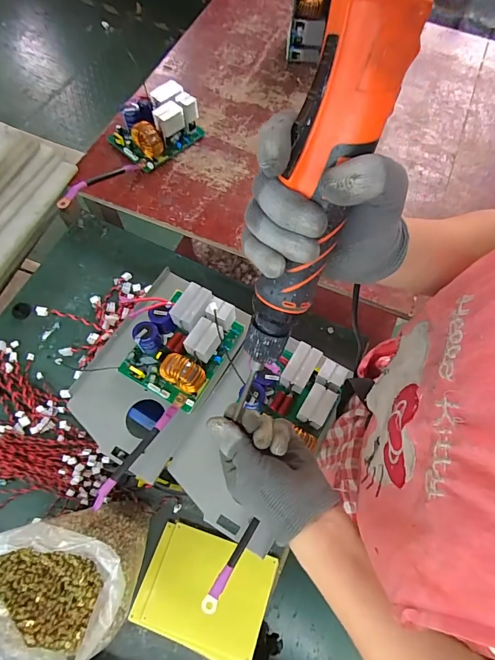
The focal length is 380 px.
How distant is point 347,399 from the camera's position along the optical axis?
48.1 cm

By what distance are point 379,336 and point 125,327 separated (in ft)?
1.34

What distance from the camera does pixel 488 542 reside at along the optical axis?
181mm

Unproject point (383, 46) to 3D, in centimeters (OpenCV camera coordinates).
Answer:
(6.4, -13.3, 17.7)

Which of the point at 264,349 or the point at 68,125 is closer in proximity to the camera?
the point at 264,349

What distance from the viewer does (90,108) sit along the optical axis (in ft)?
6.28

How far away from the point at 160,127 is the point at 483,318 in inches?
26.20

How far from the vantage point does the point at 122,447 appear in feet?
1.70

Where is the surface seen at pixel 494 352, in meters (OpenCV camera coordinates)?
(0.143, 0.013, 0.214)

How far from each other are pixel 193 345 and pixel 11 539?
0.958 feet

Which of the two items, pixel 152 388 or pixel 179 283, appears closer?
pixel 152 388

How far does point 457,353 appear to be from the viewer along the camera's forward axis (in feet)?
0.79

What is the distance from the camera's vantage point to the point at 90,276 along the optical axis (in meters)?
0.72

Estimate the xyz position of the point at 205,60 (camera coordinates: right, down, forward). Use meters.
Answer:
(-0.089, -0.591, 0.850)

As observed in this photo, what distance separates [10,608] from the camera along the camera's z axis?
438 millimetres

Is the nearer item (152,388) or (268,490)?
(268,490)

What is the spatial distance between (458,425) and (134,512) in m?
0.47

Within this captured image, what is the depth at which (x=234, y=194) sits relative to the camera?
0.71 metres

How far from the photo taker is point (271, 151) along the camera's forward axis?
195mm

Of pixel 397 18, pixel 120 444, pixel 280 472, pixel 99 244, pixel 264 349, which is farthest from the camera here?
pixel 99 244

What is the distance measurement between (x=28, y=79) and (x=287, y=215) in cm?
232.3

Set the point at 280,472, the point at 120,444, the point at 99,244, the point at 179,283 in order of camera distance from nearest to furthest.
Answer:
the point at 280,472, the point at 120,444, the point at 179,283, the point at 99,244

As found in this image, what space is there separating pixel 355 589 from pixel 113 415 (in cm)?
37.4
